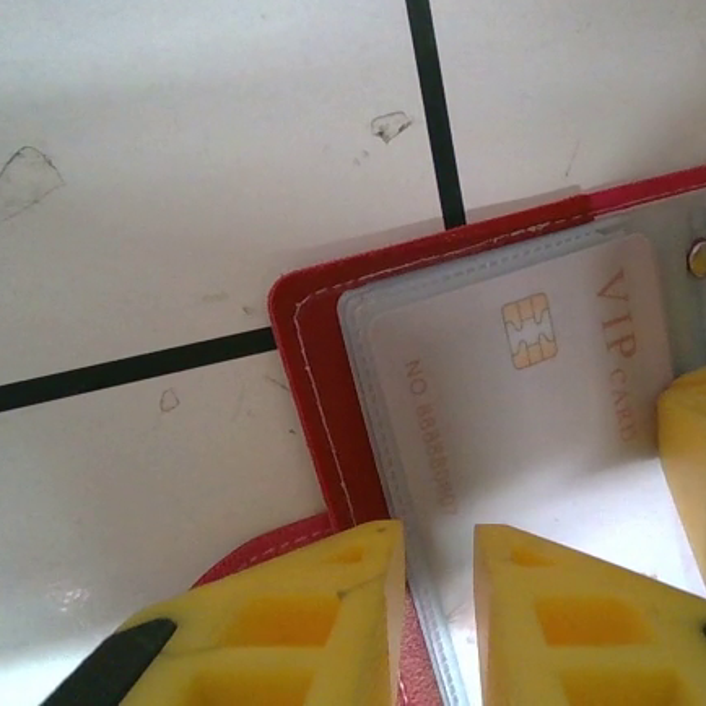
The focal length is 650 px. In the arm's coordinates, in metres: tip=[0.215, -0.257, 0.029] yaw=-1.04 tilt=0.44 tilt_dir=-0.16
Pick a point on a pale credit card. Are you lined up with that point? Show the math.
Pale credit card: pixel (531, 383)
Spot straight below the gripper: (420, 523)
Error right in the image: about 0.019 m
Error up in the image: about 0.021 m
Image right, in the arm's axes = (cos(yaw), sin(yaw)) = (cos(-1.04), sin(-1.04)) = (0.506, -0.862)
Image up, in the arm's axes = (-sin(yaw), cos(yaw)) = (0.862, 0.506)
Move = error right * image right + error up * image up = 0.019 * (0.506, -0.862) + 0.021 * (0.862, 0.506) = (0.028, -0.006) m
Goal = tip + move = (0.215, -0.257) + (0.028, -0.006) = (0.243, -0.263) m
Length of the move = sqrt(0.028^2 + (-0.006)^2) = 0.029 m
Lined up (within 0.02 m)? 0.029 >= 0.02, so no
